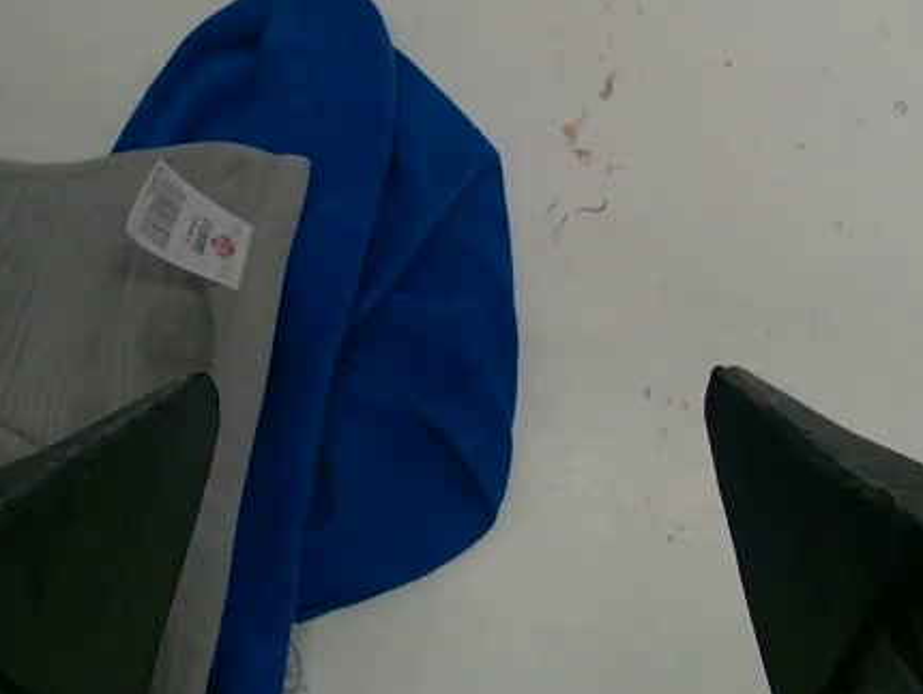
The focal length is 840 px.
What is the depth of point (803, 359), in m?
0.395
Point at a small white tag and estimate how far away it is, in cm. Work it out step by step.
Pixel: (179, 226)
Edges: (139, 197), (245, 255)
Apparent size = √((245 − 139)² + (255 − 197)²) = 121 px
Physical size ≈ 4.3 cm
Distance = focal length × physical size / apparent size = 840 × 4.3 / 121 = 29.9 cm
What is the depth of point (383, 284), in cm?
34.8
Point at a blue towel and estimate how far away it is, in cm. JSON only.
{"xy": [378, 473], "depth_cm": 33.7}
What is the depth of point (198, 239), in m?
0.301
